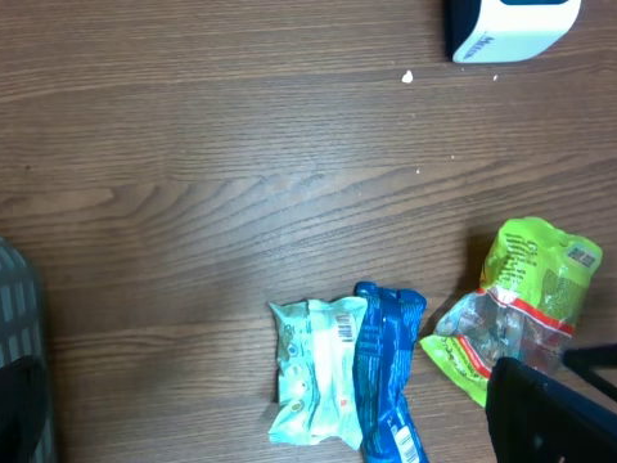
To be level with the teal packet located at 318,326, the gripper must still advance 20.6cm.
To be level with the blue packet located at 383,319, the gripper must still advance 21.8cm.
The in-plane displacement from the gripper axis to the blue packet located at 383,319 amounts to 10.5cm to the right and 15.2cm down.
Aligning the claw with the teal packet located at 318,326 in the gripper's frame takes 4.7cm to the right and 14.9cm down.
